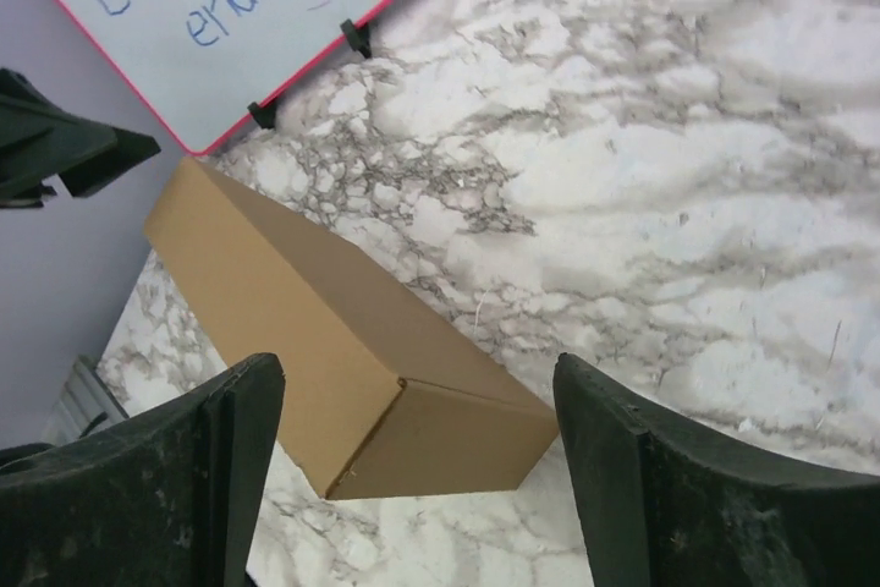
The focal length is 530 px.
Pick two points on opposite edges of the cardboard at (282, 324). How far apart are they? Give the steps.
Physical size ~ 28.9 cm
Opposite edges: (150, 215), (484, 491)
Size in pixels = sqrt((484 - 150)**2 + (491 - 215)**2) = 433 px
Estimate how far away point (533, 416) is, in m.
0.31
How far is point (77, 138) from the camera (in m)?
0.33
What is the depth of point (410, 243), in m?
0.47
